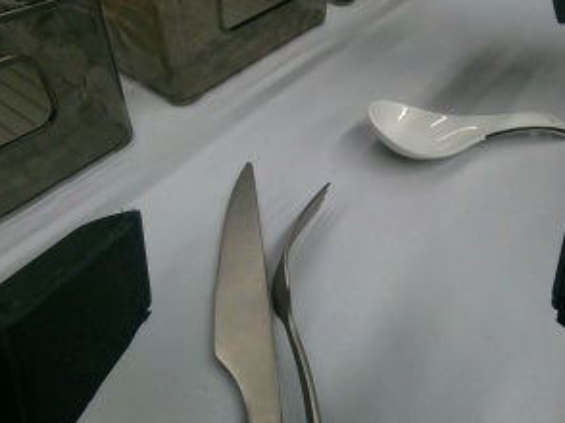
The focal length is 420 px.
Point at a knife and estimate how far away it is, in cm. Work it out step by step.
Location: (243, 329)
Endpoints: (216, 301), (267, 295)
Size in the image = √((267 - 216)² + (301 - 295)²) = 51 px
True size ≈ 2.0 cm
Depth = focal length · true size / size in the image = 420 · 2.0 / 51 = 16.5 cm
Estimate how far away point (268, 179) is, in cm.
20.6
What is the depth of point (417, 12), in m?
0.344
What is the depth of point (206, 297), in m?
0.162
